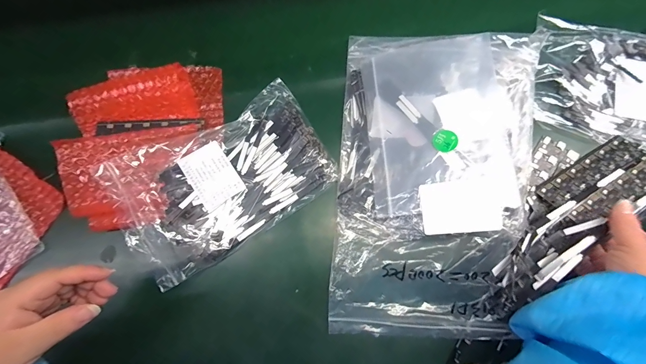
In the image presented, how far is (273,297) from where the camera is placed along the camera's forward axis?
0.353 m

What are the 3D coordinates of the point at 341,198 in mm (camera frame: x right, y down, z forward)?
(22, 20, 348)

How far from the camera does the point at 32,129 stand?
37.6cm

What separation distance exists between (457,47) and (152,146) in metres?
0.368

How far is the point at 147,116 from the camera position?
37.0 centimetres

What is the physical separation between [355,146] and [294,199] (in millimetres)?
97

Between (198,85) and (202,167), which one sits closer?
(202,167)

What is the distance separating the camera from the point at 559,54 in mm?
375

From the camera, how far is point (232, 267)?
1.144 feet

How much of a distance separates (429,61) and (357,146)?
129 mm

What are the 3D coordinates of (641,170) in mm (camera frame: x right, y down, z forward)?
(356, -13, 331)

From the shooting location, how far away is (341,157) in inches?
14.40

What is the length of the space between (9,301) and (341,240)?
277mm

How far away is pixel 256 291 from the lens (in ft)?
1.159

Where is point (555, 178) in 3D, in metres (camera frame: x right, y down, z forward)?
(0.272, -0.004, 0.347)

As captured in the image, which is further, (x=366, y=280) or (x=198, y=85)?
(x=198, y=85)

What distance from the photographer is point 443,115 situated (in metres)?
0.325

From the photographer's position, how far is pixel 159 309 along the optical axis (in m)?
0.342

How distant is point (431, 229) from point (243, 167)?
0.727 feet

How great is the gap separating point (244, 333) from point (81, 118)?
13.04 inches

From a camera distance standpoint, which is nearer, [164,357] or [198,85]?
[164,357]
